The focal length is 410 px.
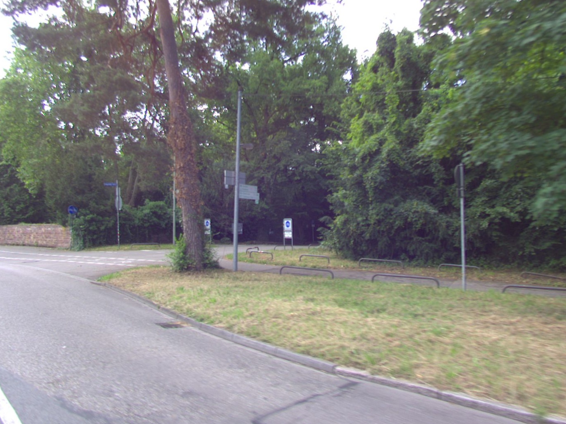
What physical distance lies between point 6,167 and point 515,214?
3929 centimetres

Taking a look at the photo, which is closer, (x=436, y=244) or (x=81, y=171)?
(x=436, y=244)

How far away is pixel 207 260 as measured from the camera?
579 inches

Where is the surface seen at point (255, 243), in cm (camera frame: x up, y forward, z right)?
(-276, 3762, -255)

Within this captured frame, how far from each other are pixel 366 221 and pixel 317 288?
8354 mm

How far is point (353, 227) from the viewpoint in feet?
61.0

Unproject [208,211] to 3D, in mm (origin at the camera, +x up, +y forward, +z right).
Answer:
(13, 14586, -2657)

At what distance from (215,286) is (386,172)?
10722mm

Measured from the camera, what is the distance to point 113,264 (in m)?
19.4

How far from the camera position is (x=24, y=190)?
34.1m

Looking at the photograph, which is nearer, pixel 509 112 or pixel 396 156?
pixel 509 112

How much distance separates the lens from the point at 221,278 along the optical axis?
43.1 feet

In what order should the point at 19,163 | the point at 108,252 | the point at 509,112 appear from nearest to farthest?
the point at 509,112
the point at 108,252
the point at 19,163

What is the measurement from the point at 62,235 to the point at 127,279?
17493 millimetres

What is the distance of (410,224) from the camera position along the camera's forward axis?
18981 mm

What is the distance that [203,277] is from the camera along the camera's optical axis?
1357 centimetres

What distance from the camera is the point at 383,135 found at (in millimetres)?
20154

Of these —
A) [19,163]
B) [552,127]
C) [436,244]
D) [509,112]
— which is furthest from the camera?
[19,163]

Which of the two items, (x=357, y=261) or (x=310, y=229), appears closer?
(x=357, y=261)

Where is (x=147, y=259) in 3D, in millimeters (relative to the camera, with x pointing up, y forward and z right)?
(-2443, 21682, -7244)

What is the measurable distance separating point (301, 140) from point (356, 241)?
808 inches

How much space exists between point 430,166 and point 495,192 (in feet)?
8.91

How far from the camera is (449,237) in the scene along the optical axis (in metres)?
16.5
